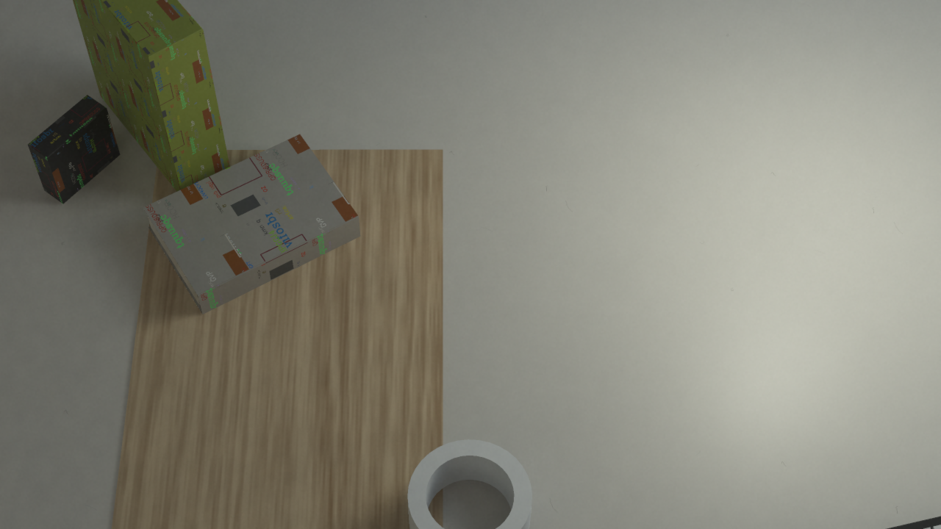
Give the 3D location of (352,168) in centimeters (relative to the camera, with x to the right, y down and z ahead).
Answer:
(-12.0, -9.8, 161.7)

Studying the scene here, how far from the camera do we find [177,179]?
1568 mm

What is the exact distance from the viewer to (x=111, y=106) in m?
1.648

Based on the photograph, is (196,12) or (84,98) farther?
(196,12)

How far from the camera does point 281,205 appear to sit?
1549 mm

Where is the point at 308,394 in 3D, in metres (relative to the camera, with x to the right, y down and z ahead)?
(-0.150, 0.120, 1.472)

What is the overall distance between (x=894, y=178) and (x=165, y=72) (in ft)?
2.412

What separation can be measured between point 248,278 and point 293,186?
0.355 ft

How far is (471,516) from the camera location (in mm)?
1408

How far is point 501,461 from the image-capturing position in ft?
4.536

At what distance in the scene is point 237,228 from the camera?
5.029 feet

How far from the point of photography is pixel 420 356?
1495 millimetres

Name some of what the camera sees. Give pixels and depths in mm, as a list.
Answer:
- box [74,149]: 1556 mm

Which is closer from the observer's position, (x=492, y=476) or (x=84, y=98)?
(x=492, y=476)

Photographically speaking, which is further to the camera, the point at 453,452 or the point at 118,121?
the point at 118,121

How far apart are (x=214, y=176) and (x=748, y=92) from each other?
1.855 ft

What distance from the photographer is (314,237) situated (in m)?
1.529

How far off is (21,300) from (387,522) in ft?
1.400
